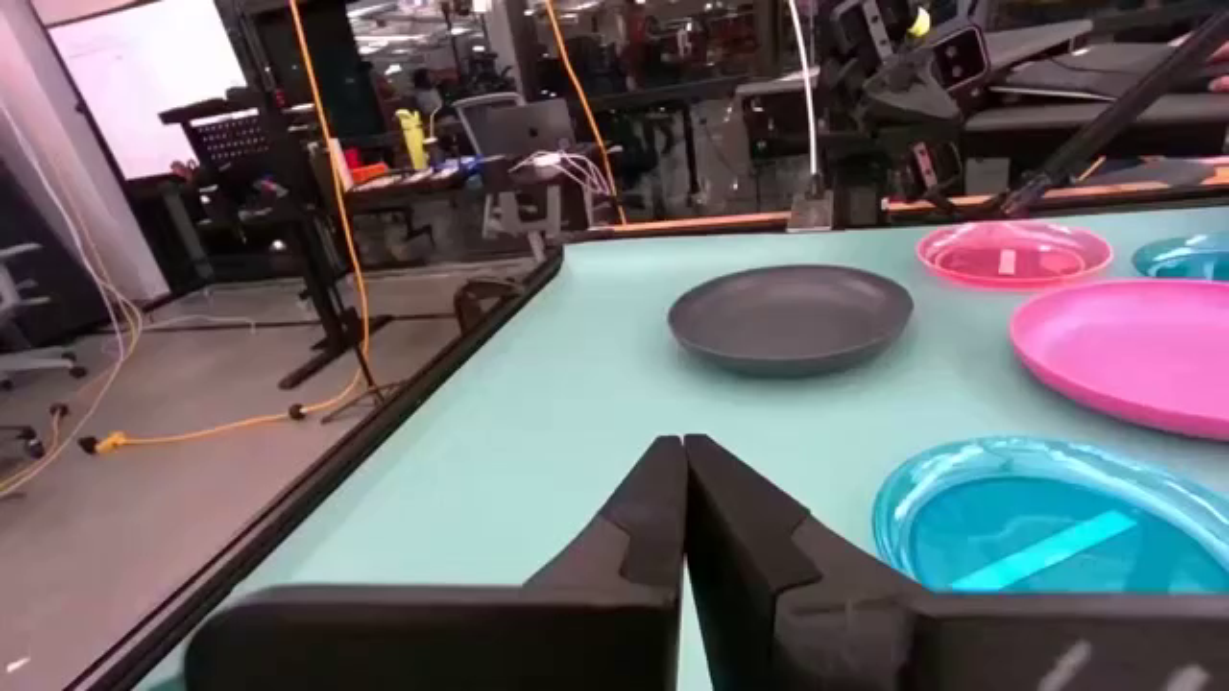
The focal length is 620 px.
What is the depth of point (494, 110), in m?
2.398
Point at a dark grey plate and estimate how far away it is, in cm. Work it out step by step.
Location: (782, 319)
Edges: (669, 320), (907, 320)
Apparent size = 907 − 669 = 238 px
Real size ≈ 19.3 cm
Depth = focal length × real size / apparent size = 620 × 19.3 / 238 = 50.3 cm
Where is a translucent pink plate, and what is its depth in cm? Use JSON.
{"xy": [1018, 256], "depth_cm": 58.8}
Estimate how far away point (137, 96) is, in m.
3.878
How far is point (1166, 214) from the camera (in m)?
0.614
